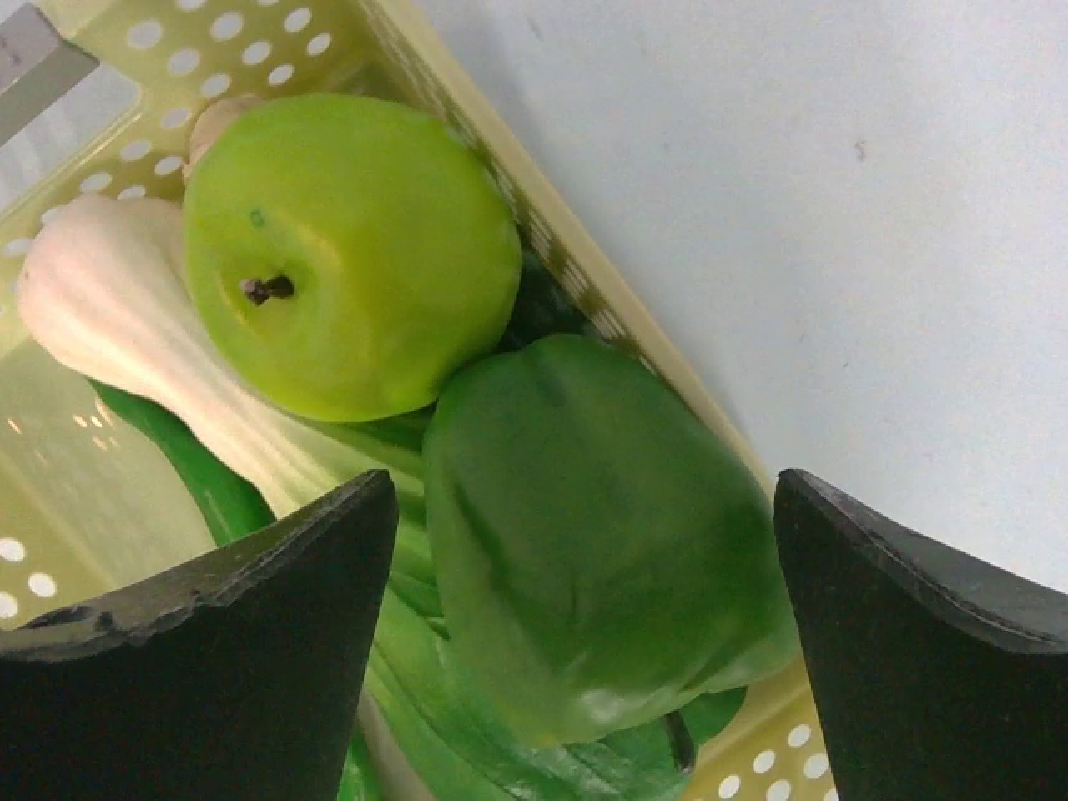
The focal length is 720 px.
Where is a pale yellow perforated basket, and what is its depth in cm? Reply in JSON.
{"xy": [17, 474], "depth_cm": 23.4}
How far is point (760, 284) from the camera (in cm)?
24.7
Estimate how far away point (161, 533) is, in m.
0.251
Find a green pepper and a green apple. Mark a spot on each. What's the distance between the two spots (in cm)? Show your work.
Green pepper: at (613, 591), depth ≈ 13.4 cm
Green apple: at (352, 246), depth ≈ 14.6 cm
Difference in the image plane ≈ 8.5 cm
Depth difference = 14.6 − 13.4 = 1.2 cm
Straight-line distance = √(difference in the image plane² + depth difference²) = √(8.5² + 1.2²) = 8.6 cm
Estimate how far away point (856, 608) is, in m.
0.105
